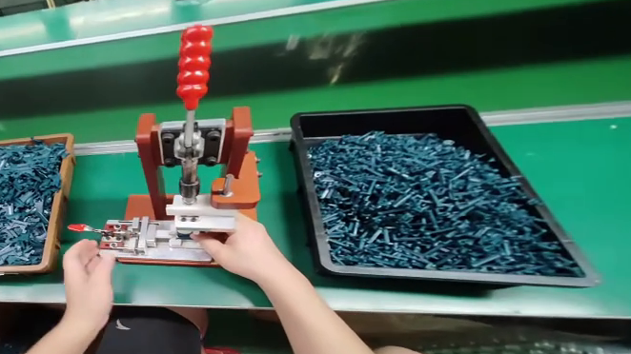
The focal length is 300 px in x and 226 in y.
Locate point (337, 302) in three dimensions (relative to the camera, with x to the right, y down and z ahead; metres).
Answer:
(0.039, 0.213, 0.439)

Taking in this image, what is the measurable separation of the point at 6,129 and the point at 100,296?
136.5 cm

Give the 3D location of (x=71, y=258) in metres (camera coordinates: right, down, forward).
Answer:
(-0.268, 0.123, 0.283)

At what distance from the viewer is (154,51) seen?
144.1 cm

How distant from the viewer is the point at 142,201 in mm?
437

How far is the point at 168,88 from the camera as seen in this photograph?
5.393ft

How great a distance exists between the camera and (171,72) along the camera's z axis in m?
1.597

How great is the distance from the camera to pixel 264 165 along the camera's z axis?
1.961 feet

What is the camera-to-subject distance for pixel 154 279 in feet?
1.346

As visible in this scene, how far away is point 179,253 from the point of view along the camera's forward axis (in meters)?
0.391

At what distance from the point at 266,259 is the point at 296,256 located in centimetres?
10.5

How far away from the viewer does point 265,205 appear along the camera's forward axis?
1.745 feet

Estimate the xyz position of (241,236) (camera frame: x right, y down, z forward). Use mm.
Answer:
(-69, 89, 373)

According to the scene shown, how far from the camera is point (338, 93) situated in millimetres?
1766
